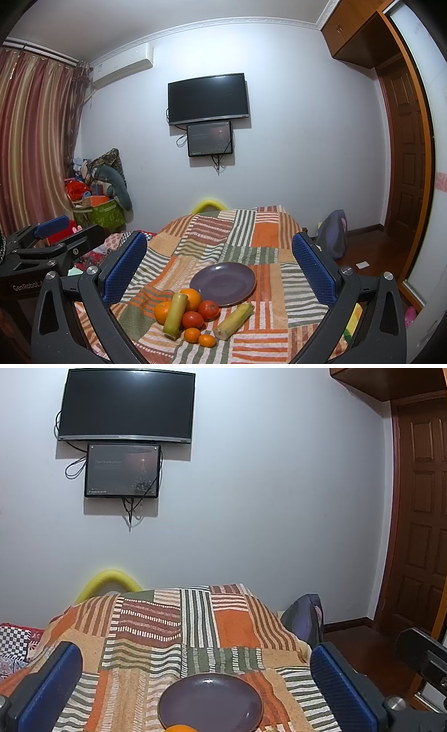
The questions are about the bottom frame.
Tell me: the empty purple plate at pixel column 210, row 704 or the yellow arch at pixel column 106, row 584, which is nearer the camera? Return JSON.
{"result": "empty purple plate"}

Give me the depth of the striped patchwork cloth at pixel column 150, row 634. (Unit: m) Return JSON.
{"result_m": 0.681}

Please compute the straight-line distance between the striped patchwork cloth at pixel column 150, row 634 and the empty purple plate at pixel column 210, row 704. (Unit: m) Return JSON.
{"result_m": 0.281}

